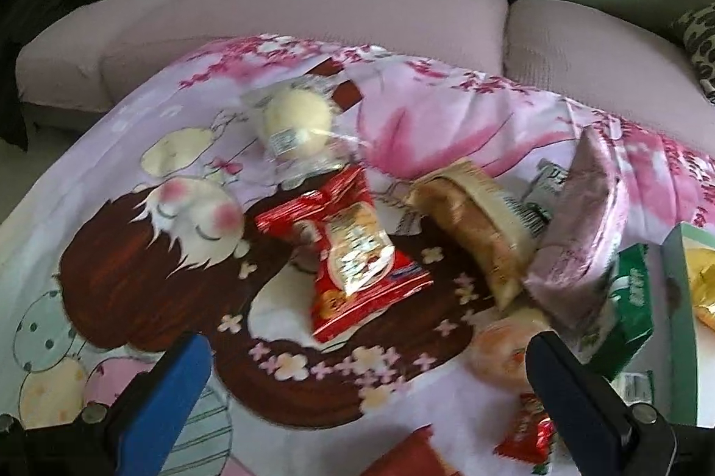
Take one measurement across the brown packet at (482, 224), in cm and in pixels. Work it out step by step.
Physical size ≈ 4.2 cm
Opposite edges: (459, 245), (512, 199)
Size in pixels = √((512 − 459)² + (245 − 199)²) = 70 px
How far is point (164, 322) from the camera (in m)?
0.19
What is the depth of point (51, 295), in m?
0.19
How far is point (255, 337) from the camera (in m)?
0.19
